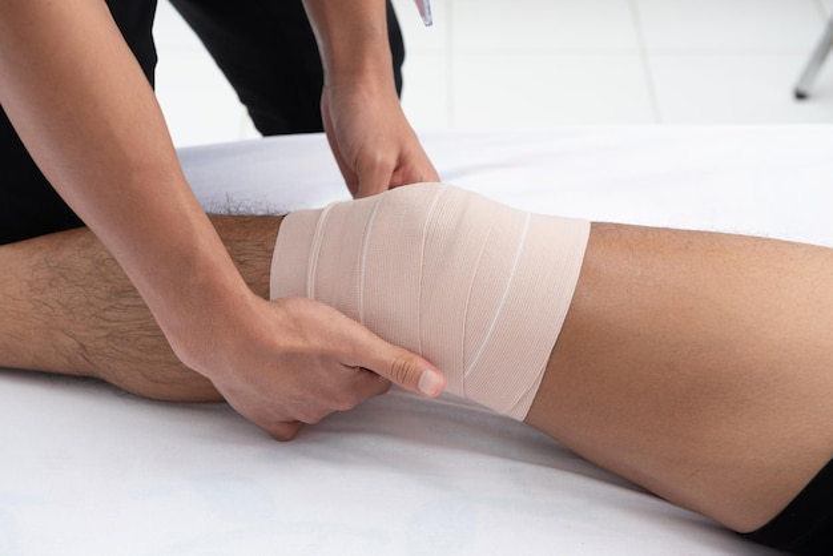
> Checking: how far is the beige bandage wrap at (x=443, y=282) from my camera right now?
31.9 inches
> What's your best estimate of how long the beige bandage wrap at (x=443, y=282) is?
6.9 inches
